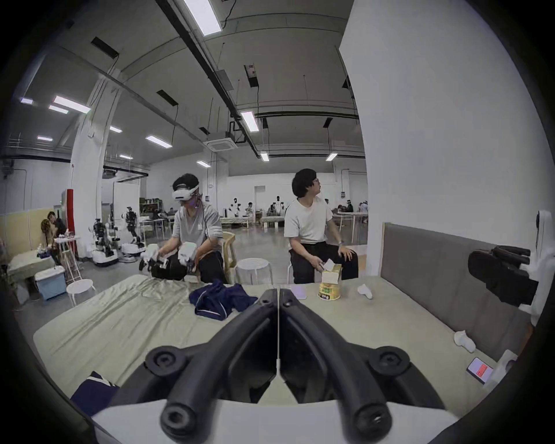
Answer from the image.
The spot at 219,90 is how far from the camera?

About 274.3 centimetres

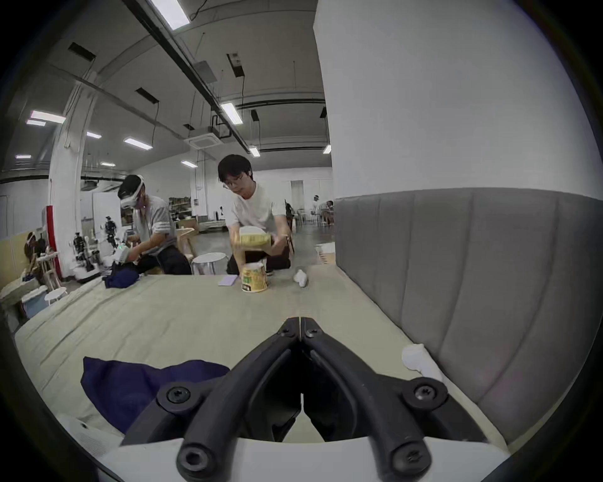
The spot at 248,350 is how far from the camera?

About 39.5 centimetres

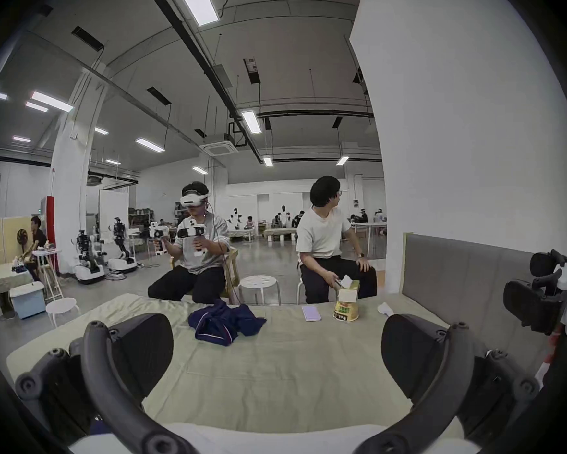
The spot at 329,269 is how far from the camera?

About 139.0 centimetres

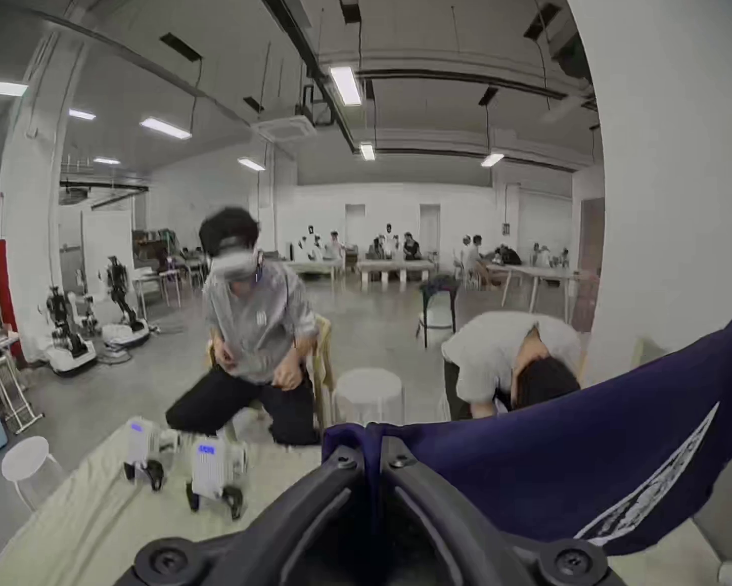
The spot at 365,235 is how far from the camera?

About 912.0 centimetres

